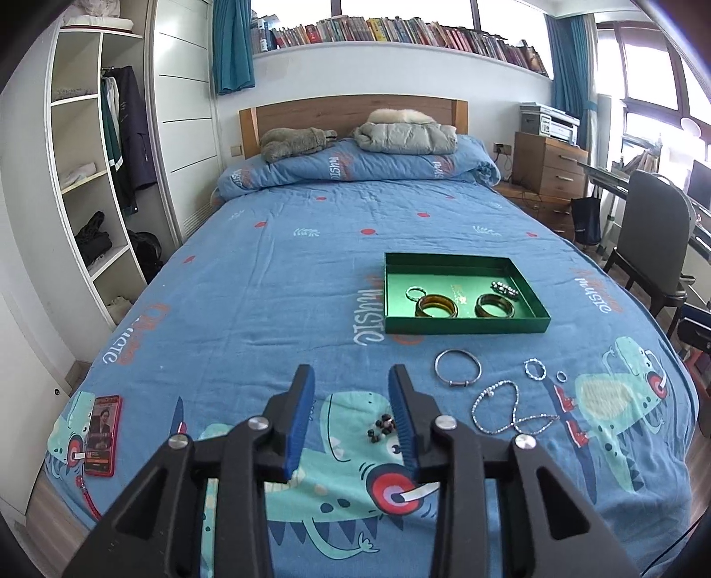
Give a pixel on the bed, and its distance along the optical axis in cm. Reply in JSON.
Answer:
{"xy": [275, 275], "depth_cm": 60.4}

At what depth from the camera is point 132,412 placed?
12.54 inches

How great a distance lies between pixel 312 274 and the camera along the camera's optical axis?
1.948 feet

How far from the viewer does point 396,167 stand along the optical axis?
1.283 m

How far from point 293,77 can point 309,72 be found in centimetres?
12.0

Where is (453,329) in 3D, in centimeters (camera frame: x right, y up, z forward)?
(16.2, -4.8, 41.4)

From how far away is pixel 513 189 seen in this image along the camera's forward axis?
1.538m

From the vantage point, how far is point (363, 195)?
109.8 centimetres

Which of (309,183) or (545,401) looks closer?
(545,401)

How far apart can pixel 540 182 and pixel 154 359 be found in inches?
85.97

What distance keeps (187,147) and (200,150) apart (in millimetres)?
150

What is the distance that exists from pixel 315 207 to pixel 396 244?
450 millimetres

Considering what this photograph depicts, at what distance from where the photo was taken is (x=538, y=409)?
0.293m

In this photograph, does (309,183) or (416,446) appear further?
(309,183)

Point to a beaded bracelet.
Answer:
[381, 428]

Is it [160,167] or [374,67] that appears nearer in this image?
[160,167]

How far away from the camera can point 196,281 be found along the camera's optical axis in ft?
2.042

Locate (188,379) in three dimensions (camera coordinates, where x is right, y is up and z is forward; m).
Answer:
(-0.269, -0.131, 0.377)

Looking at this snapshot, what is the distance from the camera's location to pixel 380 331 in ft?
1.435
